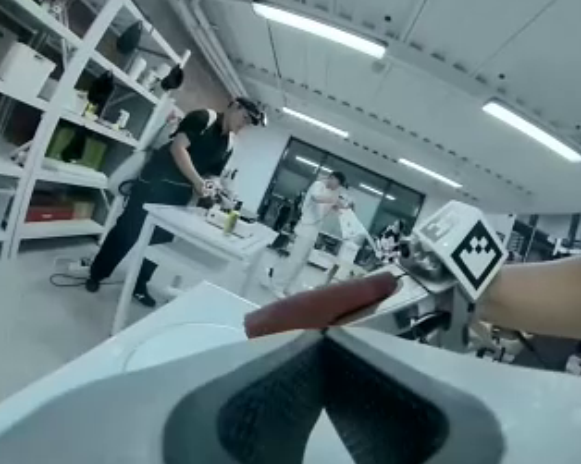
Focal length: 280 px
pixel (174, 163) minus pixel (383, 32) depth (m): -0.4
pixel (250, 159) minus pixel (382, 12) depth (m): 2.8
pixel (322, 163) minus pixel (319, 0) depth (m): 2.5
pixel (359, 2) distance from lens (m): 1.9
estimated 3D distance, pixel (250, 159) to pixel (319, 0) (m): 2.9
